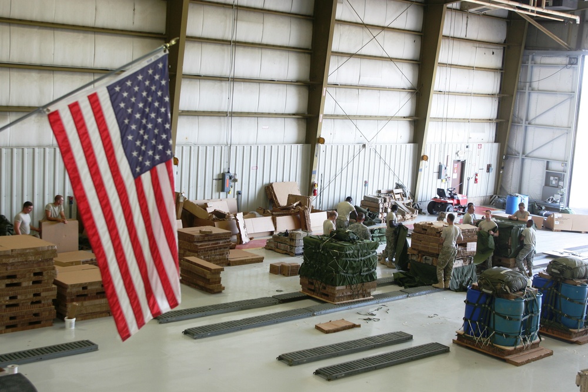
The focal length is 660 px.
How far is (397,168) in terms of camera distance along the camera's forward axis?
26.2 meters

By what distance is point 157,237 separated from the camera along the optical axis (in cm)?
632

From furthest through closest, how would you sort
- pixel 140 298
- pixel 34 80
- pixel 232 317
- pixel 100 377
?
pixel 34 80 → pixel 232 317 → pixel 100 377 → pixel 140 298

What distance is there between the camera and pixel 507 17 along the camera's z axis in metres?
29.3

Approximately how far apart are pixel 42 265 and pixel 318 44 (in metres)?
13.4

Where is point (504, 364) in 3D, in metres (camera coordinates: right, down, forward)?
(3.52, 2.83, 11.07)

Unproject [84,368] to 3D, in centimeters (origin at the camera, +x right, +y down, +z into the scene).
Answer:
(-309, 255, 977)

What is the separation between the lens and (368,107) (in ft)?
80.9

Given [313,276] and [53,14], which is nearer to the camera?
[313,276]

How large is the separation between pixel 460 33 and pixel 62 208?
18.2 meters

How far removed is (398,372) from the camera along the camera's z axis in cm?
1044

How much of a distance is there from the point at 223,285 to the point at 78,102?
9218 millimetres

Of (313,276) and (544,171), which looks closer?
(313,276)

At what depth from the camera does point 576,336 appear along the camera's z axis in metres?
12.3

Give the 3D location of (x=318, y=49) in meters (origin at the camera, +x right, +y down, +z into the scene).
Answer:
(0.82, -4.90, 22.09)

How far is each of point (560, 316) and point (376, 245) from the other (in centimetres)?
382

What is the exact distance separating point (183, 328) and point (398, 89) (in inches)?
641

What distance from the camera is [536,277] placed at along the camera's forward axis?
12750 millimetres

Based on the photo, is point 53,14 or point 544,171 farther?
point 544,171

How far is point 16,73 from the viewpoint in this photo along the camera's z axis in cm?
1619

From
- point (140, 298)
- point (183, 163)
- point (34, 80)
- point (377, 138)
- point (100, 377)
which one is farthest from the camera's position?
point (377, 138)

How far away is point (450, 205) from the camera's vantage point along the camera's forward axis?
2572cm

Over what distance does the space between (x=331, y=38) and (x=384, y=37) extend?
3.50 meters
